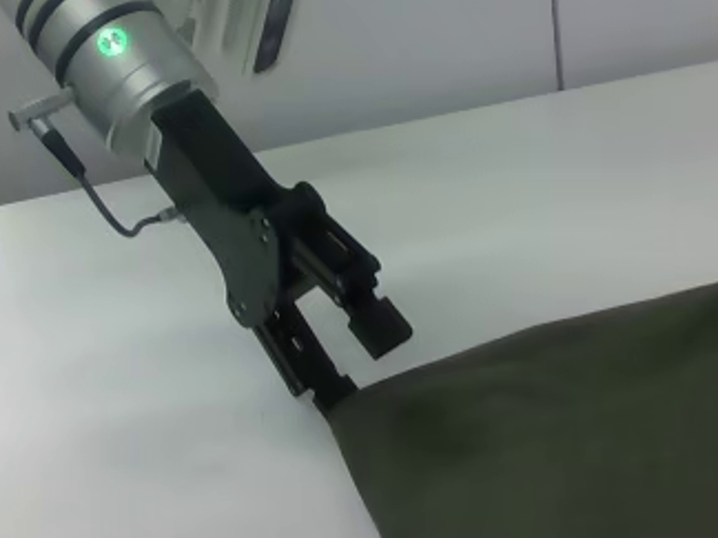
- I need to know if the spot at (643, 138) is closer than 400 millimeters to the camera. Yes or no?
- no
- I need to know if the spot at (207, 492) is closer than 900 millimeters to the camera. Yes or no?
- yes
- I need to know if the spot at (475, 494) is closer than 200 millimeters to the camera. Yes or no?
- no
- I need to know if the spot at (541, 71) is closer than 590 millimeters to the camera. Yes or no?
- no
